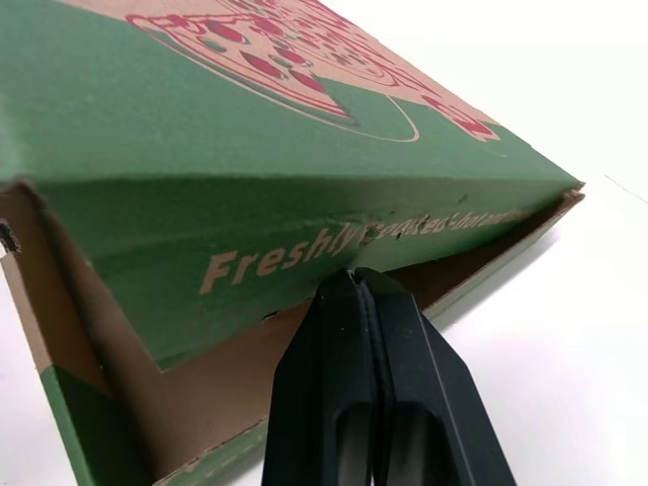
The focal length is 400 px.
estimated depth of pixel (x=141, y=383) - 6.3 inches
camera-to-pixel (x=337, y=105) distance - 3.5 inches
pixel (x=546, y=191) depth value - 6.1 inches
pixel (x=141, y=383)–pixel (x=314, y=142) distance - 5.4 inches
farther one between pixel (x=514, y=277) and pixel (x=314, y=142) - pixel (x=514, y=277)
